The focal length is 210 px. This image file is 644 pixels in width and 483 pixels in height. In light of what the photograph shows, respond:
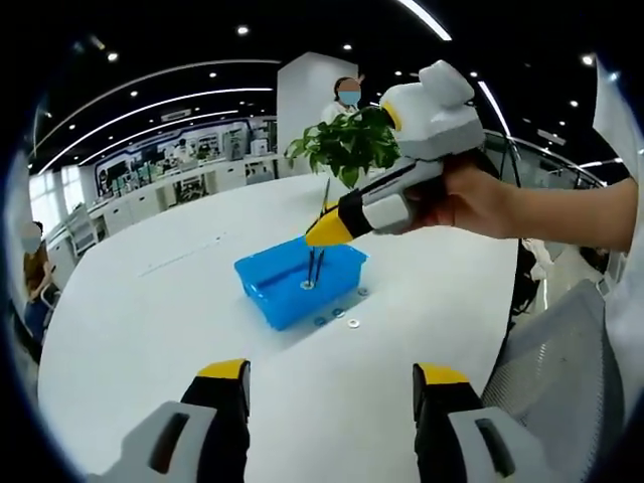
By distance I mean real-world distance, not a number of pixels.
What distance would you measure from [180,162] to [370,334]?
15.269ft

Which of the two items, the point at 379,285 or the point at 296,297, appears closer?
the point at 296,297

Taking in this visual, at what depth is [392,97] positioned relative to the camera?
12.2 centimetres

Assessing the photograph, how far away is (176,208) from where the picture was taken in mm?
730

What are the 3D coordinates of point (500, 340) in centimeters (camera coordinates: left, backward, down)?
(-24.6, -22.3, 12.1)

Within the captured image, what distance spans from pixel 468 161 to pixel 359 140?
49.9 cm

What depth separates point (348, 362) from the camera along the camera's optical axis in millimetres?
221

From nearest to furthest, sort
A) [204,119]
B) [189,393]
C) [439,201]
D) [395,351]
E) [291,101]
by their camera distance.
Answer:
[189,393] < [439,201] < [395,351] < [291,101] < [204,119]

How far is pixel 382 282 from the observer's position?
0.346 meters

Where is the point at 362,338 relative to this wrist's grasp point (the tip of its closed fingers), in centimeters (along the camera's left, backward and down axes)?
(-3.3, -13.5, 4.1)

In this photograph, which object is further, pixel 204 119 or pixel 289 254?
pixel 204 119

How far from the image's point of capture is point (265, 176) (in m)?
3.249

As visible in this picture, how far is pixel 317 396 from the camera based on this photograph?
18.4 centimetres

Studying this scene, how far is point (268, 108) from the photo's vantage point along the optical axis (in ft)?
12.798

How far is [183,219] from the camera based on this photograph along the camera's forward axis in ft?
2.001

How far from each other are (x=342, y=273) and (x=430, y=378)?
0.715 feet

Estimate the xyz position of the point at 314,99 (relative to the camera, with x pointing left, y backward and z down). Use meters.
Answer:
(0.235, -2.098, -1.989)

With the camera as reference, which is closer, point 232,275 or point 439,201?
point 439,201

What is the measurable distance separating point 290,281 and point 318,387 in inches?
7.22

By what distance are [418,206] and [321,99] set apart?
2.686m

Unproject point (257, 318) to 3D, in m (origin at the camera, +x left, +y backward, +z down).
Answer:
(0.106, -0.274, 0.083)

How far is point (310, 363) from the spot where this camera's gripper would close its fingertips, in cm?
12.4

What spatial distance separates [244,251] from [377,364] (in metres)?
0.347

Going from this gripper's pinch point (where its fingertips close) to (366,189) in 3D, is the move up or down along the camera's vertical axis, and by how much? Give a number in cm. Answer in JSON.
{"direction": "up", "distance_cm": 12.2}

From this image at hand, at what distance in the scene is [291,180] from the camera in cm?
100.3

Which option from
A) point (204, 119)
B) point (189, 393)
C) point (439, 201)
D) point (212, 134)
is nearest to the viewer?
point (189, 393)

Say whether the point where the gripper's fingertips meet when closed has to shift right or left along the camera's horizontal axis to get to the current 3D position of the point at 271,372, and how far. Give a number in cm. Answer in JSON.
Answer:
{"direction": "left", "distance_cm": 7.3}
